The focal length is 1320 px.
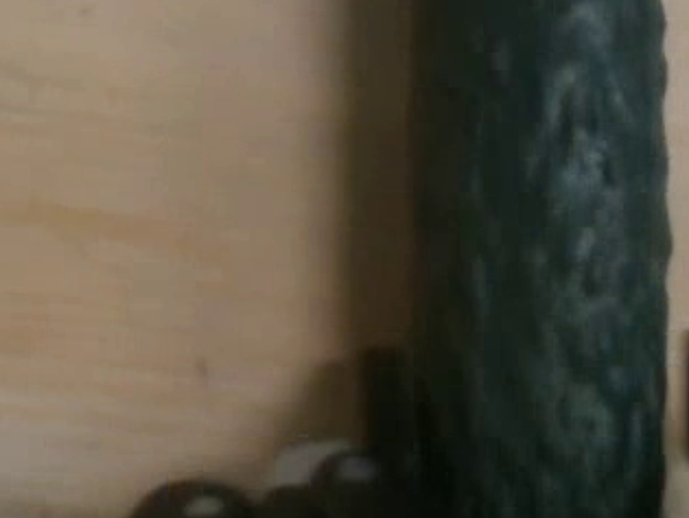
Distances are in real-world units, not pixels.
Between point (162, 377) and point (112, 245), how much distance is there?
2.1 cm

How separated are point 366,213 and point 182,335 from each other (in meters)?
0.034

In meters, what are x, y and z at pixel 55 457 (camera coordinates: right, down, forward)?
(-0.042, 0.029, 0.192)

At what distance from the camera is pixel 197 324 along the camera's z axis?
0.645 feet

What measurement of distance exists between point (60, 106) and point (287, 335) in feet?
0.161

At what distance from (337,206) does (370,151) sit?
0.010 m

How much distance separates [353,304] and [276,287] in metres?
0.012

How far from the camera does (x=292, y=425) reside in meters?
0.196

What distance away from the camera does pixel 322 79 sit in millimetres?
204

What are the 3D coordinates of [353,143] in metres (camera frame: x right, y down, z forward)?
(0.001, -0.018, 0.203)

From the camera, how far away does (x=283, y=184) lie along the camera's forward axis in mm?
201

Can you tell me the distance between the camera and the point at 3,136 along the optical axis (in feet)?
0.645

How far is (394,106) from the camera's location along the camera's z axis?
0.205 m

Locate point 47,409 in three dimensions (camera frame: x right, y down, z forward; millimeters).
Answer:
(-43, 22, 192)

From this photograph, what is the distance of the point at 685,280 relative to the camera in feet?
0.675

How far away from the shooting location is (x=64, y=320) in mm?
194

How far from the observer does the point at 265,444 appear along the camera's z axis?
0.641 feet
